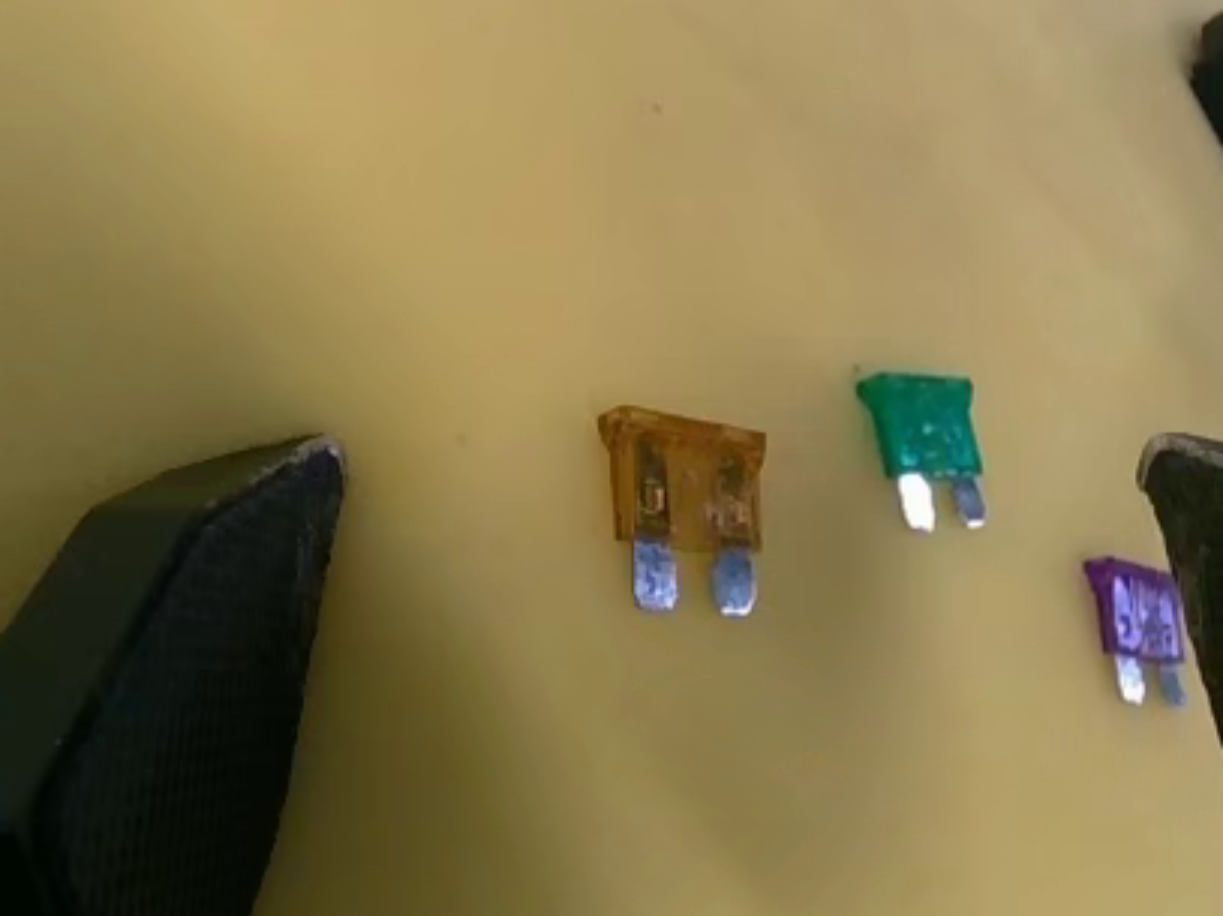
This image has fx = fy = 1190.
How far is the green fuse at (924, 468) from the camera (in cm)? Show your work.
True size: about 1.9 cm
Edges: (913, 376), (932, 531)
Size in the image = sqrt((932 - 913)^2 + (531 - 376)^2) = 156 px
Distance = focal length * true size / size in the image = 1190 * 1.9 / 156 = 14.5 cm
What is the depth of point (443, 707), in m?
0.095
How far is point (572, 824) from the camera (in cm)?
9.8
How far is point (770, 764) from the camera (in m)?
0.112
